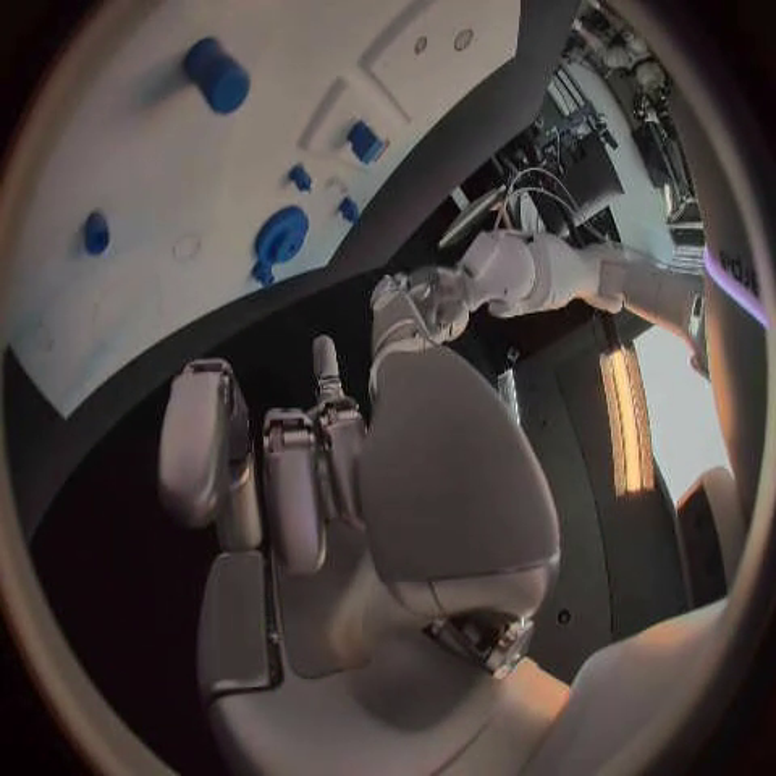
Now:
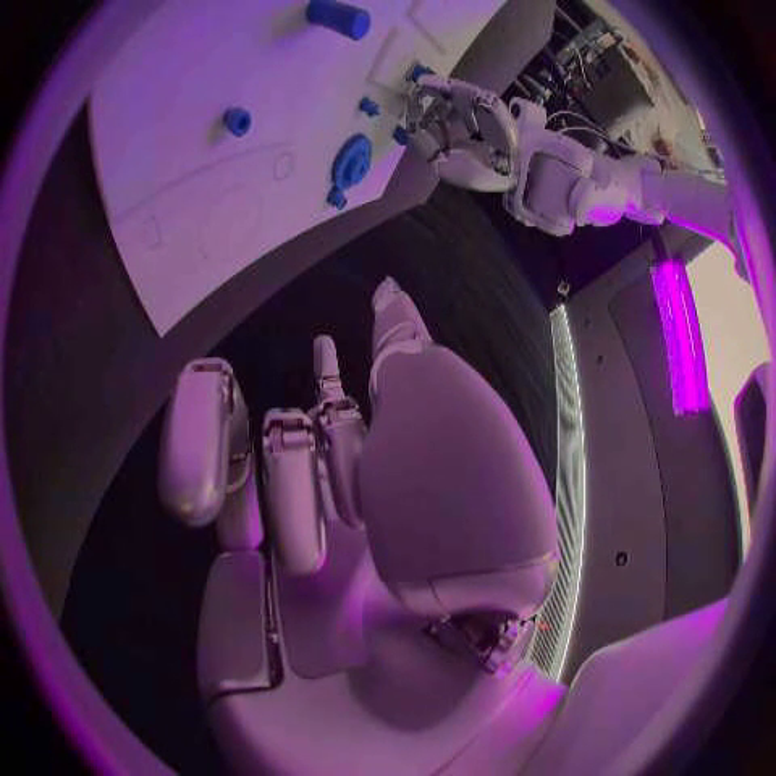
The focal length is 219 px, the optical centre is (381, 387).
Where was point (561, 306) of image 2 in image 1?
[509, 370]
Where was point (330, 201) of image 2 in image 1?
[255, 275]
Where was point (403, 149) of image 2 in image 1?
[350, 223]
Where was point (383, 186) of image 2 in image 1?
[329, 253]
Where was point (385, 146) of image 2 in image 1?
[326, 219]
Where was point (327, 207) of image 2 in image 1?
[251, 282]
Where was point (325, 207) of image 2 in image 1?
[249, 282]
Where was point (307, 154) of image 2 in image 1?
[220, 230]
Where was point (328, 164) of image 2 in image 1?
[250, 239]
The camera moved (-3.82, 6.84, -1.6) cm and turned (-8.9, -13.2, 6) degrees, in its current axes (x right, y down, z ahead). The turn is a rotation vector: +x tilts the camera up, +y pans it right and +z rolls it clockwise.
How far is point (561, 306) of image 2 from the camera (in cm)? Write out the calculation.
Match in image 1: (509, 370)
Lens distortion: too large to triangulate
Estimated depth ~ 230.2 cm
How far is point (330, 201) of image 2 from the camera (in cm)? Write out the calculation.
Match in image 1: (255, 275)
Lens distortion: too large to triangulate
Estimated depth ~ 23.7 cm
